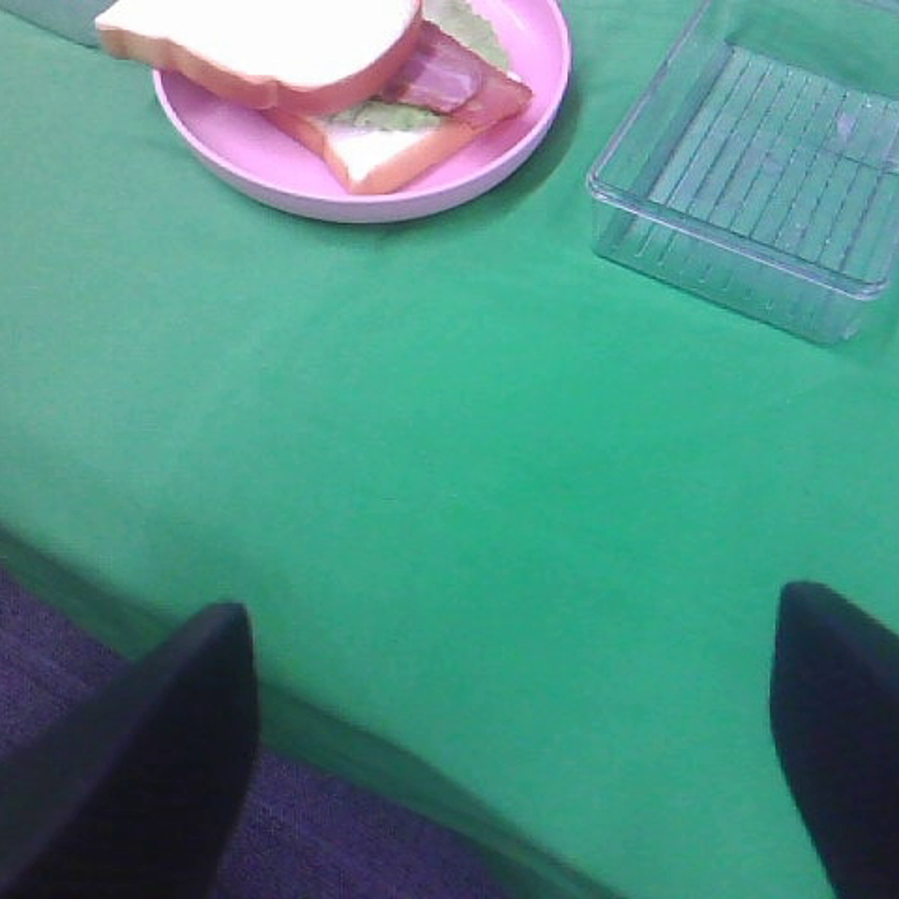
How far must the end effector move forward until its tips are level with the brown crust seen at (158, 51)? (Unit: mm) Close to 378 mm.
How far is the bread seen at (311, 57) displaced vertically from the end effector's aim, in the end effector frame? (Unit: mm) Estimate: 72 mm up.
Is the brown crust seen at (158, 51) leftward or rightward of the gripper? Hmm, left.
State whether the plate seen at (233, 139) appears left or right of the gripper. Should be left.
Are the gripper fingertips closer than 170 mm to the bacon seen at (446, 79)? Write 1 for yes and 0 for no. 0
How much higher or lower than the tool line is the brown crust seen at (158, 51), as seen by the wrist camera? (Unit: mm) Looks like 74 mm up.
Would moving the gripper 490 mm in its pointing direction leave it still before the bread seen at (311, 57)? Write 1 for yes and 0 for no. 0
